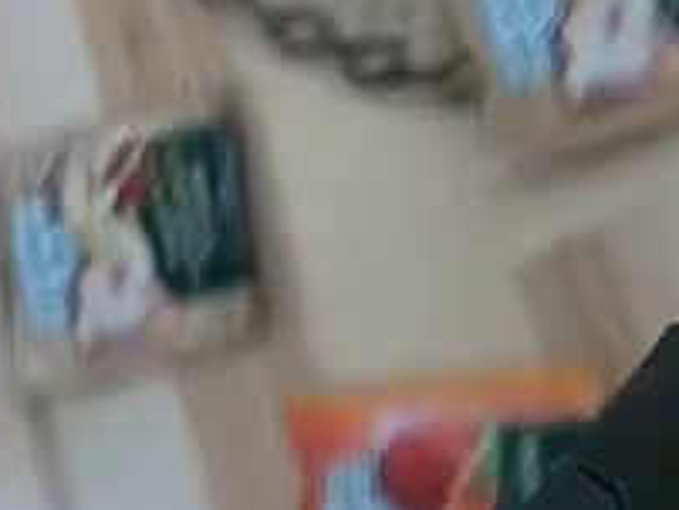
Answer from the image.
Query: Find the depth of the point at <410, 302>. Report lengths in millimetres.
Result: In camera coordinates, the point at <410, 302> has a depth of 247 mm.
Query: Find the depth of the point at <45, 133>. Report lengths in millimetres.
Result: In camera coordinates, the point at <45, 133> has a depth of 302 mm.
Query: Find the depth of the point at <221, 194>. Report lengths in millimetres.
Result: In camera coordinates, the point at <221, 194> has a depth of 268 mm.
